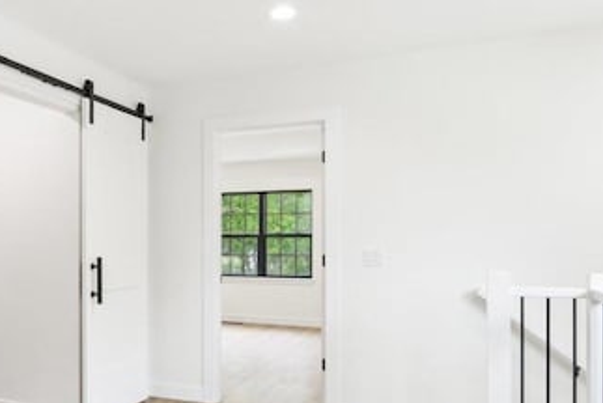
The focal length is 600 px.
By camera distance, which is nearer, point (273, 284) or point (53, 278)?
point (53, 278)

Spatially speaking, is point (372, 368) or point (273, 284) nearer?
point (372, 368)

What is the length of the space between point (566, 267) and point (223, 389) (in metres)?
2.71

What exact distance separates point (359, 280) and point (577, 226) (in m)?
1.32

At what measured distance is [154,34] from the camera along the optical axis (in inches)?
141

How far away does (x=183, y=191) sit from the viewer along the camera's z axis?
4.59 m

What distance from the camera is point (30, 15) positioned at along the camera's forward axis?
3.14 meters

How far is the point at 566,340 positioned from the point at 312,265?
5252 mm

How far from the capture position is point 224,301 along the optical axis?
9.14 meters

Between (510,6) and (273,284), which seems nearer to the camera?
(510,6)

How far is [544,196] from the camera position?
403cm

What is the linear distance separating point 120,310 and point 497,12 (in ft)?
9.76

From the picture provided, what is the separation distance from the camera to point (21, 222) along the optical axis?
12.7ft

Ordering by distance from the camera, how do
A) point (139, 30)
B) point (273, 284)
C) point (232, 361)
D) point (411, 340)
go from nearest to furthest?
1. point (139, 30)
2. point (411, 340)
3. point (232, 361)
4. point (273, 284)

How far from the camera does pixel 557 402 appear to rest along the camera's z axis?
157 inches

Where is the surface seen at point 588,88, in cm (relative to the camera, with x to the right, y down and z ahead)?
(165, -66, 401)

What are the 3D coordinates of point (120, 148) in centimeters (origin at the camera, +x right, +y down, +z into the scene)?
(-131, -39, 418)

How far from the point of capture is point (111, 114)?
4081 millimetres

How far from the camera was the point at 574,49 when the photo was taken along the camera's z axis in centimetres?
403

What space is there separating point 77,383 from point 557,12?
11.7 feet

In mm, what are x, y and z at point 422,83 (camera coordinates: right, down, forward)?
(758, -770, 4227)

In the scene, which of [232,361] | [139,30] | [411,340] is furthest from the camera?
[232,361]

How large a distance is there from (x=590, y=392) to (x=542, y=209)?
137 cm
